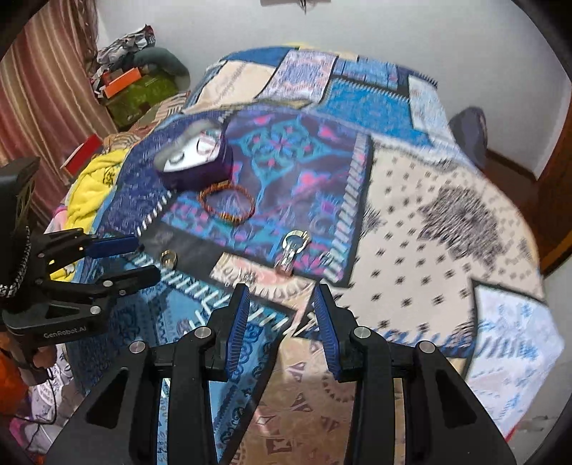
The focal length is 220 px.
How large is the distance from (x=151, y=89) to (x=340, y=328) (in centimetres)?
180.1

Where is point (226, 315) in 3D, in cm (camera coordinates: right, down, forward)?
(-2.2, 3.4, 9.0)

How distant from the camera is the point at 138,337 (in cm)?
14.6

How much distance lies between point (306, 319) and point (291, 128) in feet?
0.736

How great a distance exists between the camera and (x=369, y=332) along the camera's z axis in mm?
75

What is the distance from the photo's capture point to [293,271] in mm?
183

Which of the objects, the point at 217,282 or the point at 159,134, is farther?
the point at 159,134

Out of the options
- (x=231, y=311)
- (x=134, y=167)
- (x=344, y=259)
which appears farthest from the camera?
(x=134, y=167)

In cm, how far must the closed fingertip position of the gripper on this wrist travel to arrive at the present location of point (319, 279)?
5.8

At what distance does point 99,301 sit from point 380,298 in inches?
7.54

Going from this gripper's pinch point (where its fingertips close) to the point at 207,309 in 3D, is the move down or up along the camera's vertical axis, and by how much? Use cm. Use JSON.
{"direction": "down", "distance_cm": 2.2}

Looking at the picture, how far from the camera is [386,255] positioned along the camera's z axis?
0.551ft

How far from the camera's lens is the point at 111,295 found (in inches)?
4.56

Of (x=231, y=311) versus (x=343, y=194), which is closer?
(x=231, y=311)

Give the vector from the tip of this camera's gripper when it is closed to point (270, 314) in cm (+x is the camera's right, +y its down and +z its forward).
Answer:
(-0.8, 2.4, 3.4)

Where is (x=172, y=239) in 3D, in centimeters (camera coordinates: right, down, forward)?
(-10.7, 0.3, 20.5)

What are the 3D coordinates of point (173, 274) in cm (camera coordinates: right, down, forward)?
(-9.6, 3.5, 18.4)

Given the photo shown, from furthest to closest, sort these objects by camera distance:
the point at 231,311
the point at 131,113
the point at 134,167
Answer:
the point at 131,113
the point at 134,167
the point at 231,311

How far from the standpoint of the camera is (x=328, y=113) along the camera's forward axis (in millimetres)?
369

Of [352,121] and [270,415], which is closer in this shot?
[270,415]

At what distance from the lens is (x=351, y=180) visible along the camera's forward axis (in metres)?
0.214

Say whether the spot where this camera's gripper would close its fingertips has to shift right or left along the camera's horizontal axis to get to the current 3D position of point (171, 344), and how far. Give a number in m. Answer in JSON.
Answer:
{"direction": "left", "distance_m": 0.043}

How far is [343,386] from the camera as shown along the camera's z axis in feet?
0.379

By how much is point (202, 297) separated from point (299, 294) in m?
0.080

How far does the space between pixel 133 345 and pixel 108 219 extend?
26.8cm

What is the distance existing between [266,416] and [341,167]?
23.3 centimetres

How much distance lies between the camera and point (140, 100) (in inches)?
43.53
